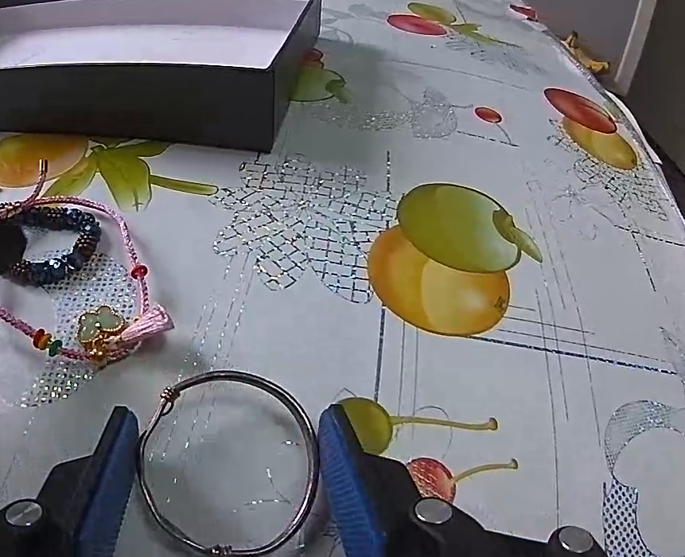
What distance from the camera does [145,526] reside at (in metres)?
0.104

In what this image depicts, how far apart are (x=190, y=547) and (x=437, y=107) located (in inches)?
9.81

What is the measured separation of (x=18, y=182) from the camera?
0.185 m

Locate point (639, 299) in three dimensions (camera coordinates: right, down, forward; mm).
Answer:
(134, 7, 188)

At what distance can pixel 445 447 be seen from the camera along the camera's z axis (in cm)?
13.3

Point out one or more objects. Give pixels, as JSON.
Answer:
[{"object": "blue beaded bracelet", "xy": [64, 250]}, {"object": "silver bangle", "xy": [231, 465]}]

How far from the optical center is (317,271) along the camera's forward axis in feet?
0.559

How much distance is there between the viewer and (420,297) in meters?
0.169

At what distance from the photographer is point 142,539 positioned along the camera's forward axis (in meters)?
0.102

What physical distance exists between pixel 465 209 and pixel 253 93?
101mm

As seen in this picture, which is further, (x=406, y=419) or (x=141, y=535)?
(x=406, y=419)

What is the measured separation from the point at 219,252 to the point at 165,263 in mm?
19

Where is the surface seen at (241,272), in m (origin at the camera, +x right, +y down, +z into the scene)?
(-0.034, -0.002, 0.165)

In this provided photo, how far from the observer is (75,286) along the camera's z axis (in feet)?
0.494

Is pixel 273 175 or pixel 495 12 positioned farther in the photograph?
pixel 495 12

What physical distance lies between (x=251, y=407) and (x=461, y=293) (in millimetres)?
85

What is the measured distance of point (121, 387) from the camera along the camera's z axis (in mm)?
129

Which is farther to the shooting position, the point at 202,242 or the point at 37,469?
the point at 202,242
